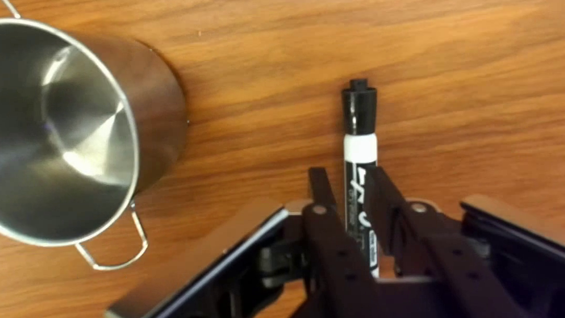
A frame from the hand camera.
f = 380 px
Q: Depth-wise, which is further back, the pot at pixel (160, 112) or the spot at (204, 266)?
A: the pot at pixel (160, 112)
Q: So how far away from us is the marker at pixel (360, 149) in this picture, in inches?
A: 7.8 in
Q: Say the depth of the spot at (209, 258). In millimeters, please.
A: 103 mm
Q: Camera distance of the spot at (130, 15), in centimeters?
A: 21.3 cm
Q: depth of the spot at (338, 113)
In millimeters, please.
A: 216 mm
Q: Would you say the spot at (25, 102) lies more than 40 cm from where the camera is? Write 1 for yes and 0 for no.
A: 0
